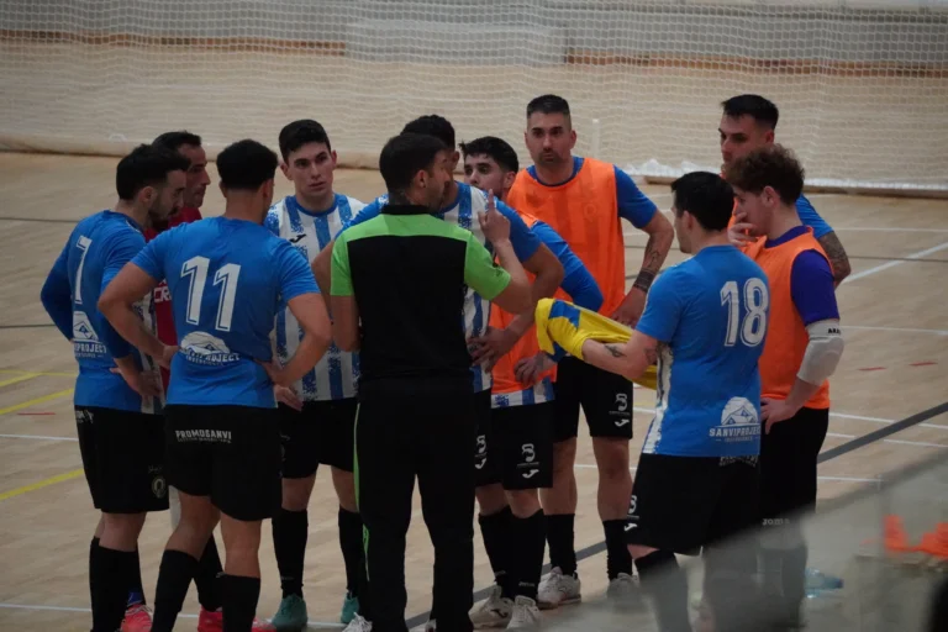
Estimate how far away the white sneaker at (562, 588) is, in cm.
3460.0
